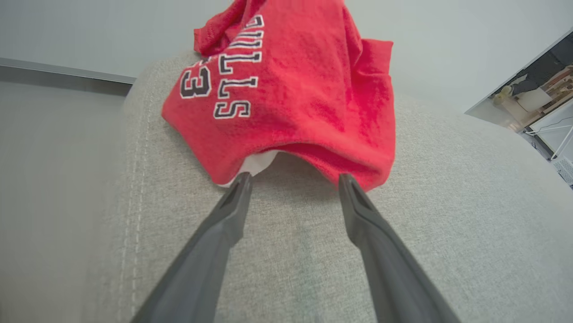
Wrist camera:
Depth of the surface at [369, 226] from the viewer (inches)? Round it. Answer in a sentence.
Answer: The surface at [369, 226] lies at roughly 3 inches from the camera.
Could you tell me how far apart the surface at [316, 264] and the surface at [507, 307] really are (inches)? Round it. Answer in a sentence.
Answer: The surface at [507, 307] lies at a distance from the surface at [316, 264] of about 7 inches.
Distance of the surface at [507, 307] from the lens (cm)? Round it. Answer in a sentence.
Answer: Measured from the camera, the surface at [507, 307] is 16 centimetres away.
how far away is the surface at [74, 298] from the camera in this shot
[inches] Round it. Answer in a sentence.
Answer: In this image, the depth of the surface at [74, 298] is roughly 13 inches.
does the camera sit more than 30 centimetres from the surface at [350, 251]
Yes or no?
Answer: no
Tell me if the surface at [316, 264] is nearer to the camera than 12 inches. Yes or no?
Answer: yes
